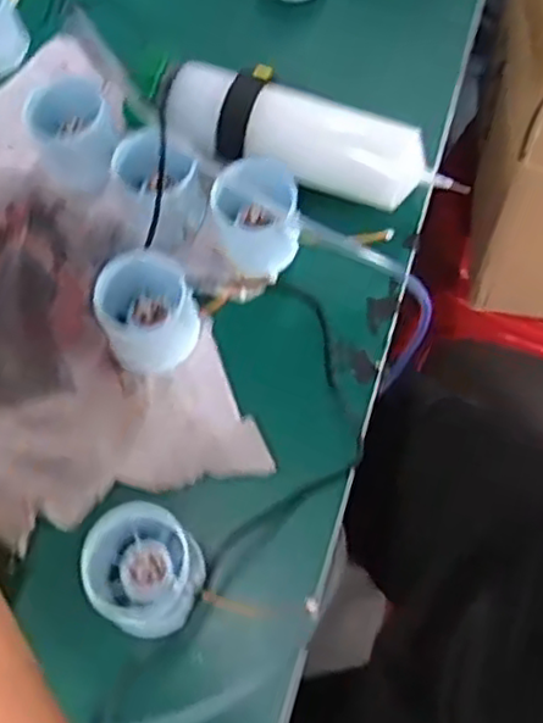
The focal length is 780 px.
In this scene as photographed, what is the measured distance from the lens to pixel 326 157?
0.49 meters

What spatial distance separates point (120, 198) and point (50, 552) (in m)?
0.22

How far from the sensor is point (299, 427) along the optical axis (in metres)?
0.45

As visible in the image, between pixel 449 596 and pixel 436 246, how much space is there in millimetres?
375

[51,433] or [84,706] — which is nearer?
[84,706]

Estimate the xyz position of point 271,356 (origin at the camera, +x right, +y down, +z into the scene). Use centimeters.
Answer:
(0.0, -0.3, 47.4)

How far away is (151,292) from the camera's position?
1.496ft

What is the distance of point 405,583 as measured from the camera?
54.2cm

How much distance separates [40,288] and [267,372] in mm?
156

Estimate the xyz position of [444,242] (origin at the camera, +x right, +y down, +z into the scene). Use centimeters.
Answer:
(17.5, -12.0, 77.1)

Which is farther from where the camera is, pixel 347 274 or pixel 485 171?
pixel 485 171

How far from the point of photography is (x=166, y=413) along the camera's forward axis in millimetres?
460

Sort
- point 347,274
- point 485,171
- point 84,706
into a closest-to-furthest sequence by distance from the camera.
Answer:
point 84,706 < point 347,274 < point 485,171

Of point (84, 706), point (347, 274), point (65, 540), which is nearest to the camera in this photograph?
point (84, 706)

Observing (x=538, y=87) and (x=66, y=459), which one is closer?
(x=66, y=459)

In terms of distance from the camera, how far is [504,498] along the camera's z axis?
20.50 inches

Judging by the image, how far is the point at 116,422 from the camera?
457mm

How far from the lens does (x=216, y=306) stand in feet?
1.61

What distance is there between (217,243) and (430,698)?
325 millimetres

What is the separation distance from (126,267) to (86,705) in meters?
0.23

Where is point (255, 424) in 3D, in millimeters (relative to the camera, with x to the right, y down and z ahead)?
(-9, 36, 451)

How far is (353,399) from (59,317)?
18.8 centimetres

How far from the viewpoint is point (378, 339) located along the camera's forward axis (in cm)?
47.5
